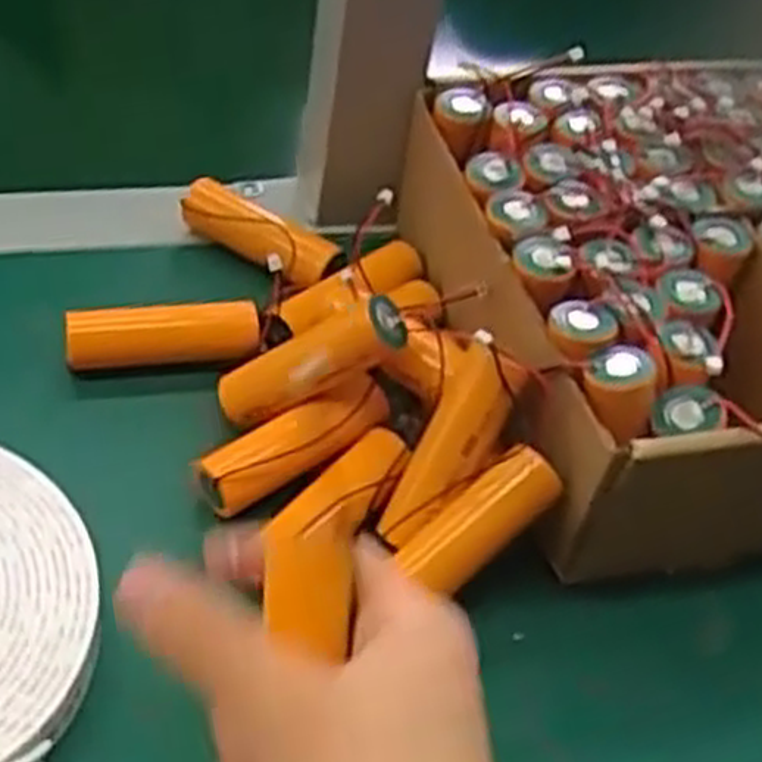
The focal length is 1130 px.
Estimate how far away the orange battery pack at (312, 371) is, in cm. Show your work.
Endpoints: (219, 407), (401, 316)
Real size ≈ 7.0 cm
Apparent size = √((401 − 219)² + (407 − 316)²) = 203 px
Distance = focal length × real size ÷ apparent size = 1130 × 7.0 ÷ 203 = 39.0 cm
